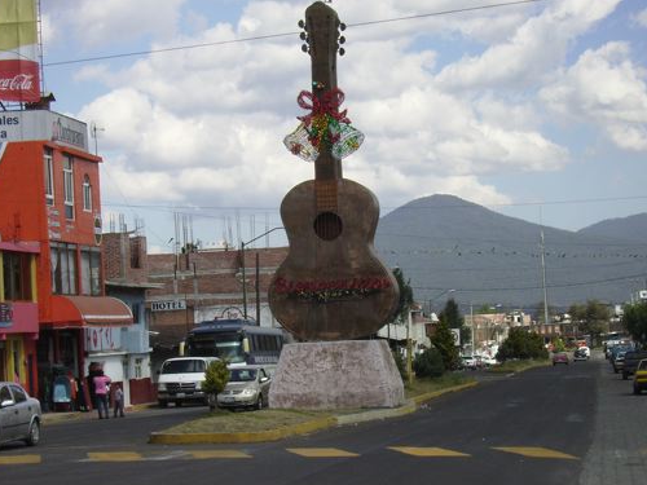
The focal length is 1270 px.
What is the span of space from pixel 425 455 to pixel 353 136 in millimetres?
15227

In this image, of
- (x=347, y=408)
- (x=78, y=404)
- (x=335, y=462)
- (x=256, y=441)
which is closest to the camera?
(x=335, y=462)

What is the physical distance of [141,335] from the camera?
62751 millimetres

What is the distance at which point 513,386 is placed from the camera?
60.1 m

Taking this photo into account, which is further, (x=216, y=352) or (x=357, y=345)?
(x=216, y=352)

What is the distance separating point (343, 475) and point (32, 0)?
38.2 meters

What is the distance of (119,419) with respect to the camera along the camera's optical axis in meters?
42.8

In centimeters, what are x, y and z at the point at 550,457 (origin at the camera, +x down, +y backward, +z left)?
(344, -2030, -363)

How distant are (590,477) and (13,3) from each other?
40141 mm

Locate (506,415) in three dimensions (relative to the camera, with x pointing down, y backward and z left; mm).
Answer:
(4546, -33259, -4801)

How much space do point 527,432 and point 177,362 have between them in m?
26.8

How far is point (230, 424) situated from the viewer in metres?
26.1

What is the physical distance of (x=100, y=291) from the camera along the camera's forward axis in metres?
57.5

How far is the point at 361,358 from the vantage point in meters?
34.0

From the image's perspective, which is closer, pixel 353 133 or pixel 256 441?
pixel 256 441

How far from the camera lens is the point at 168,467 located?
1966cm

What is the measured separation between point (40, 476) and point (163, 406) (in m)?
35.1

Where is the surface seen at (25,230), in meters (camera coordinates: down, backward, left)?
(-0.47, -51.57, 12.14)

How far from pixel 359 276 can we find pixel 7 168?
2291 cm

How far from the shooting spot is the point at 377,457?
67.7ft

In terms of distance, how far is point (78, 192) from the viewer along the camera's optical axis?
55579mm

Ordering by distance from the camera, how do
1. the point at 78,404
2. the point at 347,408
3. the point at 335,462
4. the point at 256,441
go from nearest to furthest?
1. the point at 335,462
2. the point at 256,441
3. the point at 347,408
4. the point at 78,404

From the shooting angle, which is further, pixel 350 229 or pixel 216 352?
pixel 216 352
